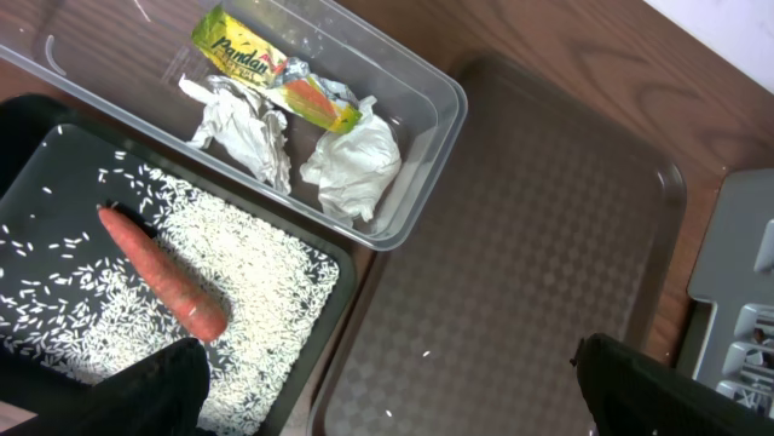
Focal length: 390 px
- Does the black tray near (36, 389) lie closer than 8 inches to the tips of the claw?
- no
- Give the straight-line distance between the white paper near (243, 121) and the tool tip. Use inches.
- 9.9 inches
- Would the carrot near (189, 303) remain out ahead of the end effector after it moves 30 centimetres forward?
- no
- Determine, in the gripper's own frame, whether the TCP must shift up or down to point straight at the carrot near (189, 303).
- down
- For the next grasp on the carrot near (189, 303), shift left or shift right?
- left
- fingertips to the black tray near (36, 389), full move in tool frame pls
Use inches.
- 9.9 inches to the left / 6.2 inches down / 4.9 inches forward
